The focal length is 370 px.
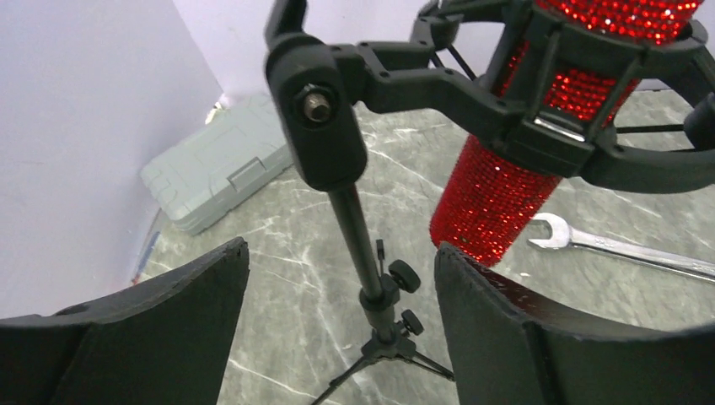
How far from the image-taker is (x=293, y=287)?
1.271 ft

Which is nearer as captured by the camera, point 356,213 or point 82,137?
point 356,213

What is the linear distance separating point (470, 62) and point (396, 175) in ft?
0.66

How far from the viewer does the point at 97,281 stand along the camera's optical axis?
390mm

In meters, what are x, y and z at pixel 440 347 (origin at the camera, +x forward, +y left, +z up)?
(0.333, -0.077, -0.130)

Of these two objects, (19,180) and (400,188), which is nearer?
(19,180)

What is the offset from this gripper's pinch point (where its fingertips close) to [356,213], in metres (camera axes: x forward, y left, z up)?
(-0.019, -0.006, 0.014)

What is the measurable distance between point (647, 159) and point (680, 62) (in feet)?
0.10

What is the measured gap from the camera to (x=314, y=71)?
7.7 centimetres

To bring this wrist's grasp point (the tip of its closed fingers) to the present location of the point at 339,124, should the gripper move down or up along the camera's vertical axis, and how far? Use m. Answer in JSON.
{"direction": "up", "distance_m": 0.037}

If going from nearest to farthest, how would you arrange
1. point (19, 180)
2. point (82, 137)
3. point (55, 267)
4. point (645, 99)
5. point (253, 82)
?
point (19, 180) → point (55, 267) → point (82, 137) → point (645, 99) → point (253, 82)

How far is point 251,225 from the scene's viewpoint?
44.0 cm

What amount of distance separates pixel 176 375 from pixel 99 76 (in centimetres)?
41.3

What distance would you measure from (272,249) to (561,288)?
0.992 ft

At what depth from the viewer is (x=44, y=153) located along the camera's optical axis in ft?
1.09

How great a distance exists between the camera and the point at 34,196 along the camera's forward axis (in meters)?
0.33

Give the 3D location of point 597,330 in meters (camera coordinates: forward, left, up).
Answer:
(0.061, -0.041, -0.021)

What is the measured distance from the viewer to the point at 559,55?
9.2 centimetres

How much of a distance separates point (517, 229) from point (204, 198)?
35.9 centimetres

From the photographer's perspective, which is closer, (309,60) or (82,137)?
(309,60)

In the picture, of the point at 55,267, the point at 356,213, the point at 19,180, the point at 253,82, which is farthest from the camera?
the point at 253,82

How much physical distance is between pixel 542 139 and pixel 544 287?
311mm

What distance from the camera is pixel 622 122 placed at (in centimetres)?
44.4

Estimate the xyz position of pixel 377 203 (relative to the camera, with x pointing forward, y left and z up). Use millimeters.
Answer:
(431, -24, 1)

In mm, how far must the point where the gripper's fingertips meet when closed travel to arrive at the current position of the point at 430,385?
229

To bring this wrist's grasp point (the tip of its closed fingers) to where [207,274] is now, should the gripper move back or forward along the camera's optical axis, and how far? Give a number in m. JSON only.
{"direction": "back", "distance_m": 0.043}

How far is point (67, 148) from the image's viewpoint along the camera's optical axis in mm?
355
